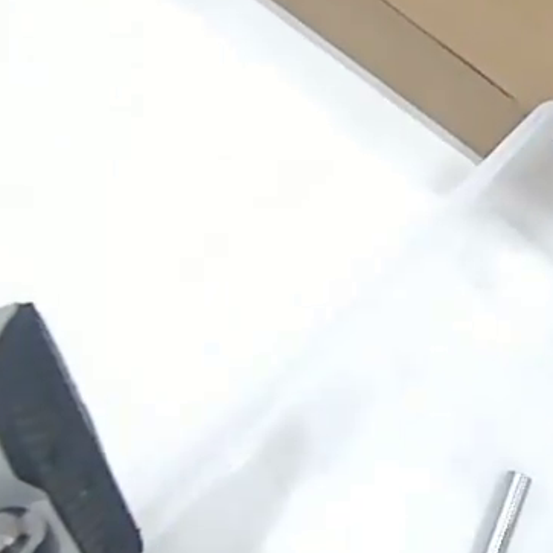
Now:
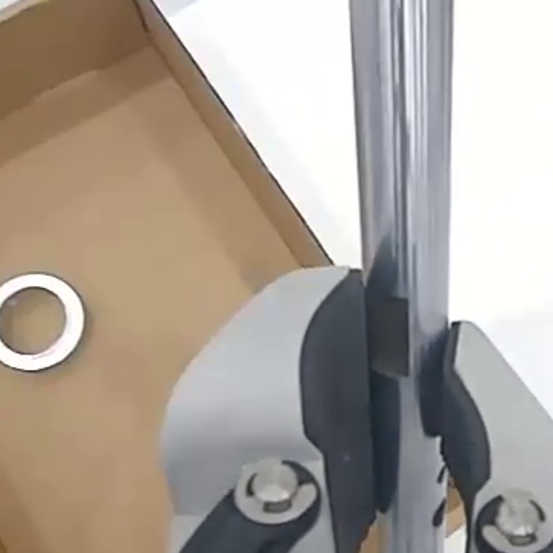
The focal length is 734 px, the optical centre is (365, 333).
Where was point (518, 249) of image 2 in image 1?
[180, 360]
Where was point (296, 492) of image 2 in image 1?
moved
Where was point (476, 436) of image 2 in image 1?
moved
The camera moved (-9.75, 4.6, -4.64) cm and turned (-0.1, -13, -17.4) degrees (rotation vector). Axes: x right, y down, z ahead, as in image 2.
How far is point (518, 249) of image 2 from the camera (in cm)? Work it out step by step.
Match in image 1: (180, 360)
Lens distortion: small
Without the rotation = (180, 360) rotated by (0.1, 13, 17.4) degrees = (348, 328)
Shift in x = 348 - 518 = -170 px
Pixels from centre = 348 - 365 = -17 px
Depth = (focal length * move right - pixels from centre * move ahead) / shift = (734 * (-9.75) - (-17) * (-4.64)) / (-170) = (-7156.5 - 78.88) / (-170) = -7235.38 / (-170) = 42.6 cm
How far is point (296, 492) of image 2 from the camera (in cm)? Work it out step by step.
Match in image 1: it moved, so can't triangulate
Depth ~ 9.5 cm
